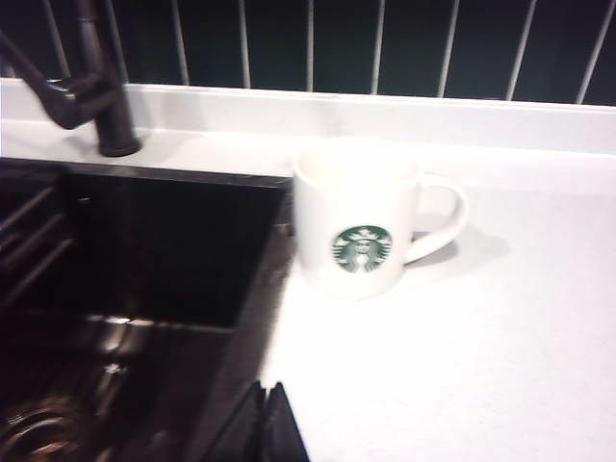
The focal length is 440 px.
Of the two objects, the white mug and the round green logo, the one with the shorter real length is the round green logo.
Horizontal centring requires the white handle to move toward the left.
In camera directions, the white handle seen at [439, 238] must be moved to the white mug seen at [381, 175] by 44 mm to the left, 46 mm up and 6 mm back.
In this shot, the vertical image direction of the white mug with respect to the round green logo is up.
